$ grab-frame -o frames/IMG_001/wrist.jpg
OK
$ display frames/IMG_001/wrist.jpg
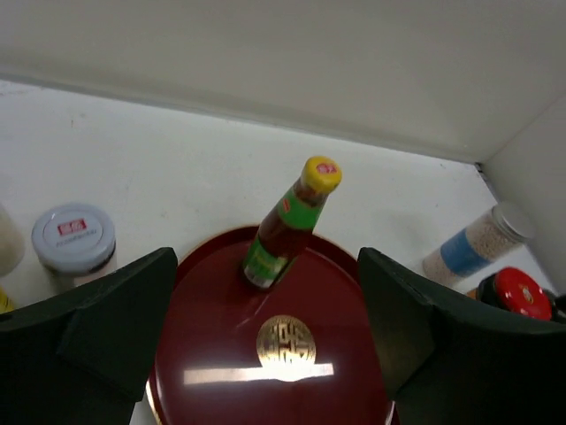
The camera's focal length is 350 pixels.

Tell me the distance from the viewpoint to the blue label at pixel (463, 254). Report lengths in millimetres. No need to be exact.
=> 471 millimetres
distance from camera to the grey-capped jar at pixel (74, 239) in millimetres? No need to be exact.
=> 283 millimetres
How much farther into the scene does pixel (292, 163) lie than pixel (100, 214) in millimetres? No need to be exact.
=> 271 millimetres
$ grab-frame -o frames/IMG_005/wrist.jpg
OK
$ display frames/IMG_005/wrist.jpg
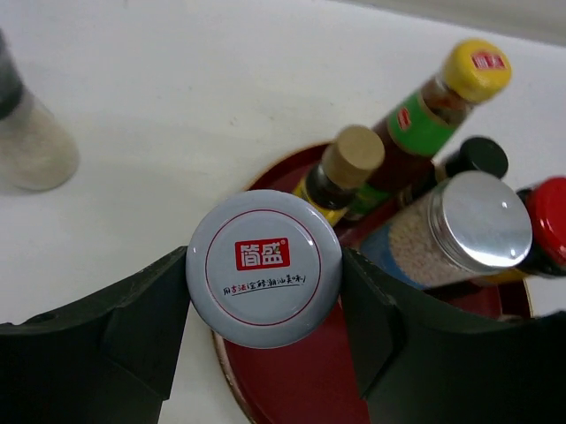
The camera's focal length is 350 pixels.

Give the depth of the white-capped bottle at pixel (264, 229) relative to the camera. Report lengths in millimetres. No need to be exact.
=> 135 millimetres
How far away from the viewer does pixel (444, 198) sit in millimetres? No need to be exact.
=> 189 millimetres
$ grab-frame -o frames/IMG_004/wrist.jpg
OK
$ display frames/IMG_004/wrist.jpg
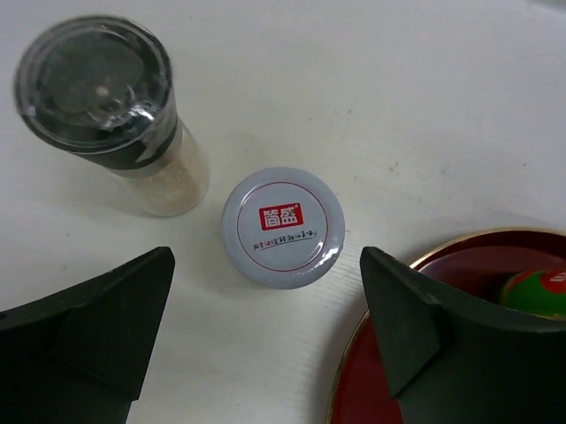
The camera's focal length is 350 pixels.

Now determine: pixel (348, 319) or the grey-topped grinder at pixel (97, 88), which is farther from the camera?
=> Pixel (348, 319)
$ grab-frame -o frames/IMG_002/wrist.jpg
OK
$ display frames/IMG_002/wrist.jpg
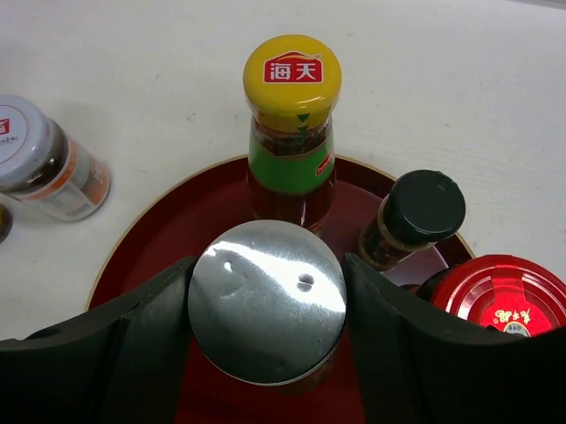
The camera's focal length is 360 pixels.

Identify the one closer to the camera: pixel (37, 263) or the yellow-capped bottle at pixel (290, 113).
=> The yellow-capped bottle at pixel (290, 113)
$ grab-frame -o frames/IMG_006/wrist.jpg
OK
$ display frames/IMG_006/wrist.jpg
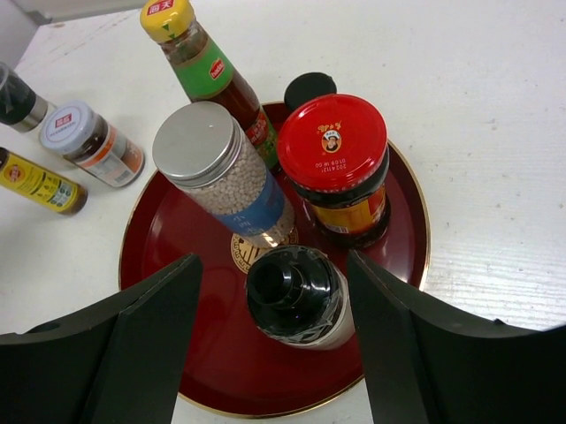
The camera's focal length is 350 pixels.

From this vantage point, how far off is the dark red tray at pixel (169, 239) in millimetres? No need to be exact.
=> 378 millimetres
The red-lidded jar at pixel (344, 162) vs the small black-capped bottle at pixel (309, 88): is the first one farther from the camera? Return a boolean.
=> False
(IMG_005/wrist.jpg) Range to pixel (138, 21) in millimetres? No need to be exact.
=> 378 millimetres
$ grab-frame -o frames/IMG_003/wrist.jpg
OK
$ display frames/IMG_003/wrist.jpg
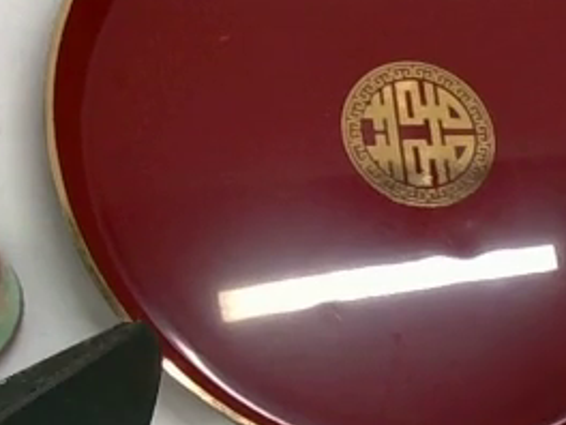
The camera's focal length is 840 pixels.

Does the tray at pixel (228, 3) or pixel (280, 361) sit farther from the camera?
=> The tray at pixel (228, 3)
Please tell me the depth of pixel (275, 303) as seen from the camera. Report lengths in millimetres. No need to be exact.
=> 335 millimetres
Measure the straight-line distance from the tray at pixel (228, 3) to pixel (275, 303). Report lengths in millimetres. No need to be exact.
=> 136 millimetres
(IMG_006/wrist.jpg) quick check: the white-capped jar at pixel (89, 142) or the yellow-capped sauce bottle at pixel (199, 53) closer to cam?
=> The yellow-capped sauce bottle
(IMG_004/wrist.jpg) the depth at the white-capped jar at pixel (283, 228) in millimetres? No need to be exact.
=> 168 millimetres
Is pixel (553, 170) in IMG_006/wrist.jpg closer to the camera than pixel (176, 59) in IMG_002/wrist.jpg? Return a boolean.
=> True
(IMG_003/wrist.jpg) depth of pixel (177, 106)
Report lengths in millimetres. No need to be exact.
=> 358 millimetres
